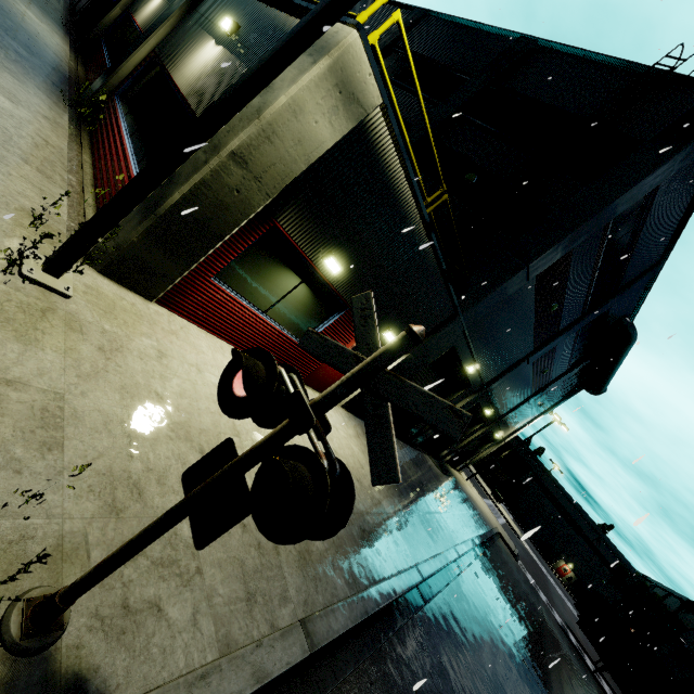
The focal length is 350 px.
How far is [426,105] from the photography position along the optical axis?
1598cm

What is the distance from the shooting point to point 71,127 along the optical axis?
26.9 ft

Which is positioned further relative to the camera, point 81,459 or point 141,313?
point 141,313

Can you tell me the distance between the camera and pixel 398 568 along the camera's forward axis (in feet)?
23.7

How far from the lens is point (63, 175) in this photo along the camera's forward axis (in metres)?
6.12

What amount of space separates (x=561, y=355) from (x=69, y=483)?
22808mm

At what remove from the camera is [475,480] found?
4619 centimetres

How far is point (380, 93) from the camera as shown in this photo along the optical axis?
16.8ft

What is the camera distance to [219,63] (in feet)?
22.2

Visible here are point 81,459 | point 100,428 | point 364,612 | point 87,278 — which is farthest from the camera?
point 364,612

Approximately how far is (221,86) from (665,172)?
1265cm

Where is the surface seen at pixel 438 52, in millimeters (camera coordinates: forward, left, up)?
(17141, -4526, 14543)

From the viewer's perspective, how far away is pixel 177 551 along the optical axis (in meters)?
3.30

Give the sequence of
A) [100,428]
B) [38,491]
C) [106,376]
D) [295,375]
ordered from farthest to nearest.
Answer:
1. [106,376]
2. [100,428]
3. [38,491]
4. [295,375]

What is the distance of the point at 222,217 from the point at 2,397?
3597mm

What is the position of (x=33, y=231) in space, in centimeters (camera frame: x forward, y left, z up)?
(451, 408, 150)

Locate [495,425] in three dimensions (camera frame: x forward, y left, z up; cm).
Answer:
(2450, -1045, -555)

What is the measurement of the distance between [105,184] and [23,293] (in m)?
4.29

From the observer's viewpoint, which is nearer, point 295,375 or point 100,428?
point 295,375

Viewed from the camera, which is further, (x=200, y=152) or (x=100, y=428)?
(x=200, y=152)

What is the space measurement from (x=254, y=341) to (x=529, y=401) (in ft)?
73.3

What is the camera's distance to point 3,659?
1.97 metres

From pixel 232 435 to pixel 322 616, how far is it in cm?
267
